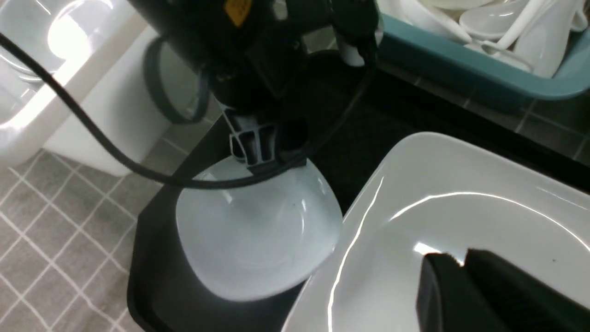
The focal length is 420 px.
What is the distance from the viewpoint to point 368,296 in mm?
328

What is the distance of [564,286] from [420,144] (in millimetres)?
146

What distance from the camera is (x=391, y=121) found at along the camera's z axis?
38.0 cm

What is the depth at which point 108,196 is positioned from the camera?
405 millimetres

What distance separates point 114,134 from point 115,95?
0.041m

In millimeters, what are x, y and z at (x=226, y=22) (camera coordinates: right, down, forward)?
(-42, -83, 229)

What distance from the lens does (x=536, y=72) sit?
313 mm

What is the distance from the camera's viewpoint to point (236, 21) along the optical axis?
0.765ft

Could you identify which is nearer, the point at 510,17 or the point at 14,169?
the point at 510,17

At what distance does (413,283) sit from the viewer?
325 mm

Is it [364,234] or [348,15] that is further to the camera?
[364,234]

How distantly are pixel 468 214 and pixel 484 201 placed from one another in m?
0.017

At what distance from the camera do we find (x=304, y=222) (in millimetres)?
348

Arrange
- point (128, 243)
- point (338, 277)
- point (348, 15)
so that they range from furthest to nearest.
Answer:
1. point (128, 243)
2. point (338, 277)
3. point (348, 15)

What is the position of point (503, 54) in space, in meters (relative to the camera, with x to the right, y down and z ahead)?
(0.143, -0.086, 0.302)

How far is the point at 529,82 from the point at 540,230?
11.5 cm

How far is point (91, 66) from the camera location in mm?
283

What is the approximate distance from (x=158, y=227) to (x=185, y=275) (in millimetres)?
48

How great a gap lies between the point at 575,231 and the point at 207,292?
11.52 inches

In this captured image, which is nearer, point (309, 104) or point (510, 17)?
point (510, 17)

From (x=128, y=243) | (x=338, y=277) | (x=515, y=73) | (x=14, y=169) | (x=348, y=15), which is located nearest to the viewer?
(x=348, y=15)

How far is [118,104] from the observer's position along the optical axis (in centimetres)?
34.1

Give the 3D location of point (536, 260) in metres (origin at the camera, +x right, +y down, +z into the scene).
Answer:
(0.174, 0.065, 0.314)
